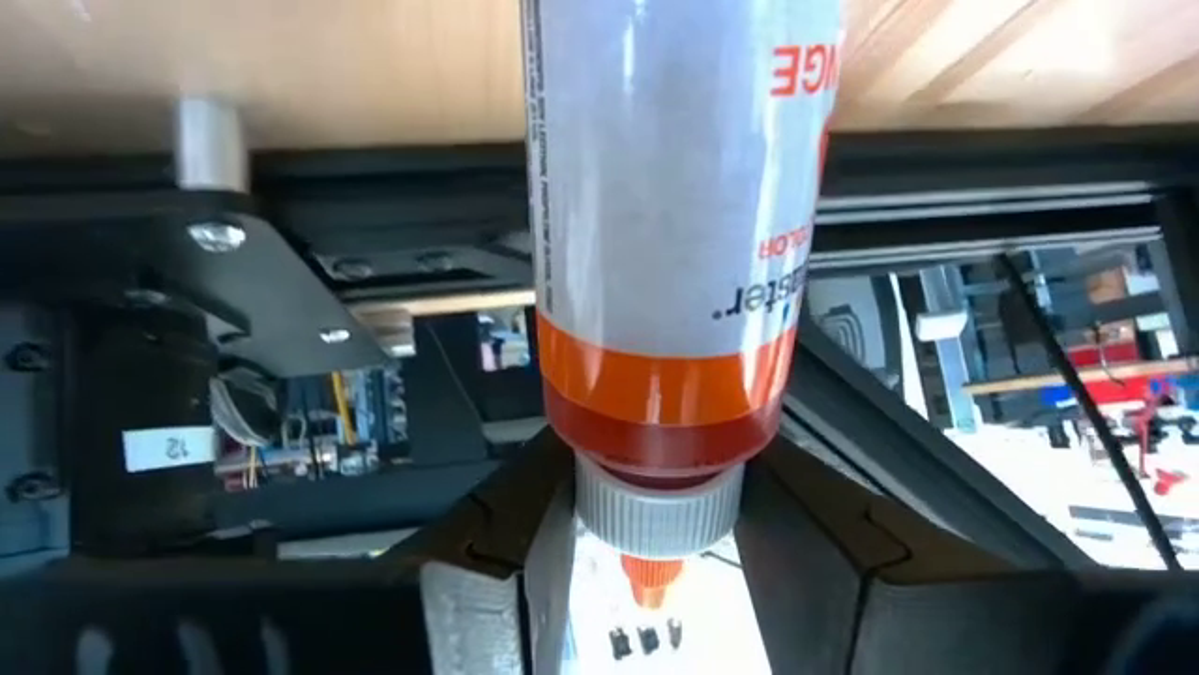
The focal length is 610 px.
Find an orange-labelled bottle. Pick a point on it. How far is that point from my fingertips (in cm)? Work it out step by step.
Where the fingertips would meet: at (659, 449), depth ≈ 11.0 cm
Orange-labelled bottle: at (680, 87), depth ≈ 5.8 cm
Forward = object depth - fingertip depth = 5.8 - 11.0 = -5.2 cm
Right of the fingertips ≈ -0.3 cm
Down from the fingertips ≈ -4.3 cm
Distance = √(forward² + right² + down²) = √((-5.2)² + (-0.3)² + (-4.3)²) = 6.8 cm
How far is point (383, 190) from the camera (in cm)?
14.5
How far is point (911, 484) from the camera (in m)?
0.158
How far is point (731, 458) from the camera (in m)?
0.078
